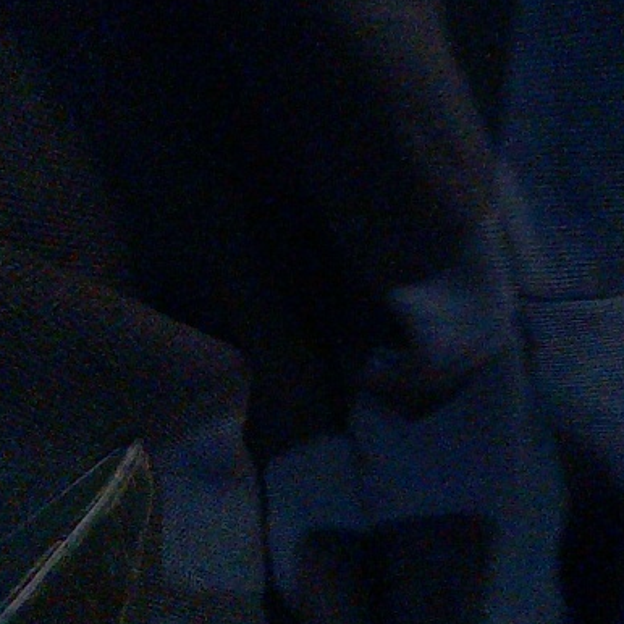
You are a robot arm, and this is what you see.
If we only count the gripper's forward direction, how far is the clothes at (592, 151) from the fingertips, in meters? Approximately 0.018 m
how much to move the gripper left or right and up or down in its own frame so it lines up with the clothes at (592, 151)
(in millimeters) Right 28 mm / up 42 mm
